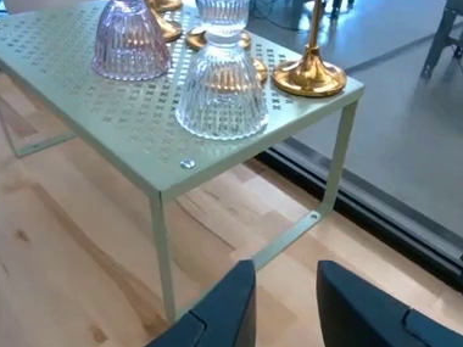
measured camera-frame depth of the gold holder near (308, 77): 0.333 m
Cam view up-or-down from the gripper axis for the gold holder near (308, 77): Up
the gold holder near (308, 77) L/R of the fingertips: Right
